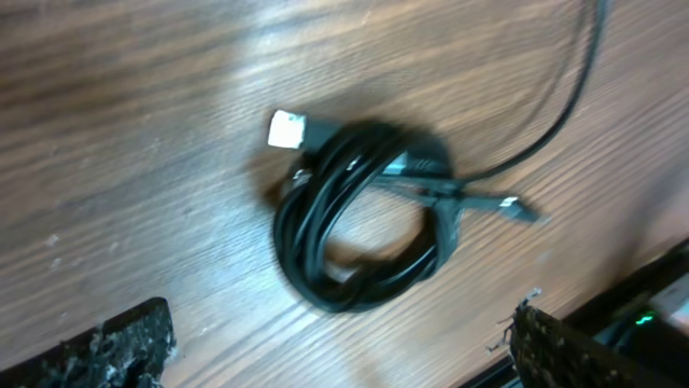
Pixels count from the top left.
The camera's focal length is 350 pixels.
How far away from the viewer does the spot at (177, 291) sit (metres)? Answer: 0.162
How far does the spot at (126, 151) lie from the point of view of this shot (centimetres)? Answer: 12.9
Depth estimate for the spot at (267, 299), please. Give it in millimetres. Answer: 185
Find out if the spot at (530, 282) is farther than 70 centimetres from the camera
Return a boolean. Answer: False
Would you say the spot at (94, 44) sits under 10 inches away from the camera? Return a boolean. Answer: True
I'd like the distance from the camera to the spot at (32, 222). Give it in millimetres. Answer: 126
